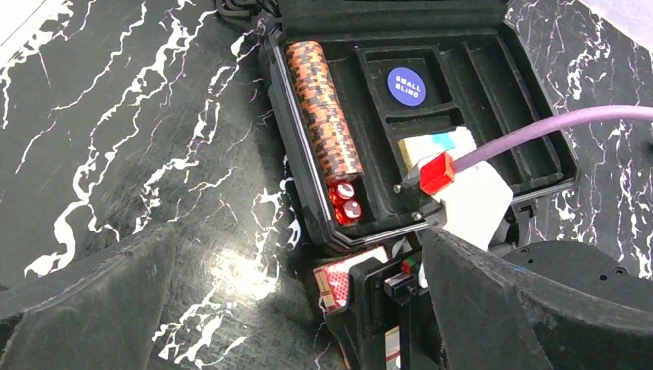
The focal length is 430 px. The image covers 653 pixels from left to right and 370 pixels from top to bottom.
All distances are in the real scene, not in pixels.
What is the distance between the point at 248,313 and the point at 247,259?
0.143ft

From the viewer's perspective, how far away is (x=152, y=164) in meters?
0.353

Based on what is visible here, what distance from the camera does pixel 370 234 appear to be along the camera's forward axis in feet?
1.216

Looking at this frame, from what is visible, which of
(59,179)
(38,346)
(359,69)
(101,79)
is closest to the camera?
(38,346)

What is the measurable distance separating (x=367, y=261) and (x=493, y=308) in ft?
0.575

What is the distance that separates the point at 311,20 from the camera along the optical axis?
1.293 feet

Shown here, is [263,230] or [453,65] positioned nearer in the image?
[263,230]

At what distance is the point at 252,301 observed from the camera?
35.0 centimetres

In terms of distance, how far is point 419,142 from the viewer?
428 mm

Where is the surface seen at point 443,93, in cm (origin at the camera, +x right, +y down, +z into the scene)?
(13.1, -10.3, 48.9)

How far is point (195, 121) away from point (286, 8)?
131 millimetres

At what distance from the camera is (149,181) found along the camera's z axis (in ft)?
1.141

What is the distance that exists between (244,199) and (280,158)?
0.054 meters

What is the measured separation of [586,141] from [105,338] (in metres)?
0.638

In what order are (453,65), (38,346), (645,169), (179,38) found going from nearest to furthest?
(38,346)
(179,38)
(453,65)
(645,169)

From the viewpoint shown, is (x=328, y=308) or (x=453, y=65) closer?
(x=328, y=308)

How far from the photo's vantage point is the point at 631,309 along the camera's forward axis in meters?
0.083

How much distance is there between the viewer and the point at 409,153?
16.51 inches

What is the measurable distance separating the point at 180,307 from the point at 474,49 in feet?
1.449

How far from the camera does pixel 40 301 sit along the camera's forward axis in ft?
0.253

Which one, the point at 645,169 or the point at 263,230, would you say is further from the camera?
the point at 645,169

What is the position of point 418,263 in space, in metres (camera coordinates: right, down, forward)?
(0.056, 0.048, 0.264)

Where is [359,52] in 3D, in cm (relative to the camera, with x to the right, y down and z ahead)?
(3.3, -13.7, 44.6)
